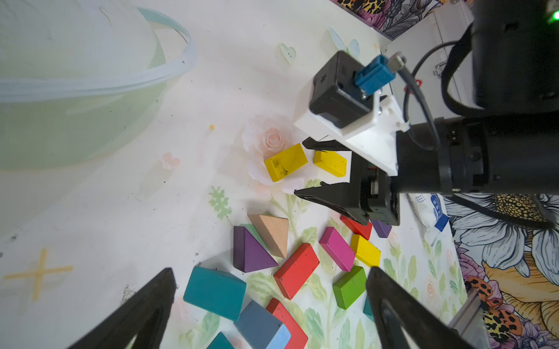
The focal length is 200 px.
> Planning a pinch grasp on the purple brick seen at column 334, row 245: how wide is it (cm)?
~3.3 centimeters
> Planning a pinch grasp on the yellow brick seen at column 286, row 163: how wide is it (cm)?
~3.0 centimeters
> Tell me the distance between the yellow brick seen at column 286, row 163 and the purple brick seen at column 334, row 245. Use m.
~0.135 meters
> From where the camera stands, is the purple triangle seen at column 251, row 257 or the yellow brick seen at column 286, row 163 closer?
the purple triangle
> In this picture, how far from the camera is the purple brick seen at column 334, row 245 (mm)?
~286 millimeters
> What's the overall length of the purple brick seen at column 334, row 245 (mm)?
~66 millimeters
